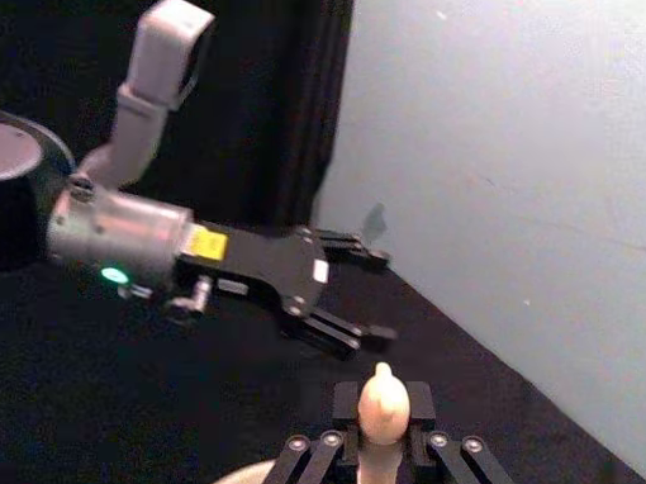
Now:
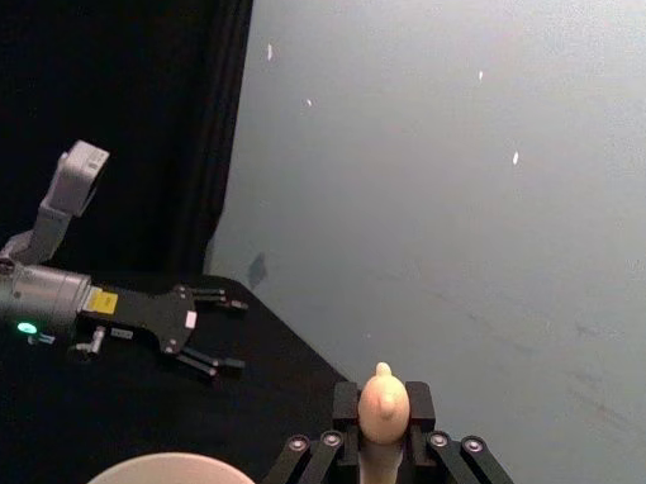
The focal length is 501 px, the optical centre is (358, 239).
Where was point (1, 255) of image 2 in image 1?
[77, 173]
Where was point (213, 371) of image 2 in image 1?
[355, 342]
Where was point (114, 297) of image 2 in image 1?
[222, 238]
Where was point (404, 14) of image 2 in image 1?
out of view
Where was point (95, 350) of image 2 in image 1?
[199, 307]
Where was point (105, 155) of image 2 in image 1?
[207, 17]
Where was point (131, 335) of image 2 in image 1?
[244, 289]
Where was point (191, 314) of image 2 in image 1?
[321, 264]
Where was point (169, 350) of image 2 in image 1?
[294, 310]
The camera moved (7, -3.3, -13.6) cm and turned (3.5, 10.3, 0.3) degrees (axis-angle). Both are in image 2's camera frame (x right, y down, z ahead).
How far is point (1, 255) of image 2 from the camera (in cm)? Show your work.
Same point in image 1: (77, 173)
Lens distortion: small
With the camera's turn undone = (77, 173) rotated by (-3.5, -10.3, -0.3) degrees = (-54, 199)
Shift in y = 199 - 255 = -56 px
Pixels from centre = 199 - 239 = -40 px
Depth = (focal length · move down - pixels from centre · move ahead) / shift = (501 · (-3.3) - (-40) · (-13.6)) / (-56) = (-1653.3 - 544) / (-56) = -2197.3 / (-56) = 39.2 cm
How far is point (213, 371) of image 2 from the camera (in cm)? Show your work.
Same point in image 1: (355, 342)
Lens distortion: small
With the camera's turn undone = (355, 342) rotated by (-3.5, -10.3, -0.3) degrees = (264, 377)
Shift in x = 264 - 213 = 51 px
Pixels from centre = 264 - 358 = -94 px
Depth = (focal length · move right - pixels from centre · move ahead) / shift = (501 · 7 - (-94) · (-13.6)) / 51 = (3507 - 1278.4) / 51 = 2228.6 / 51 = 43.7 cm
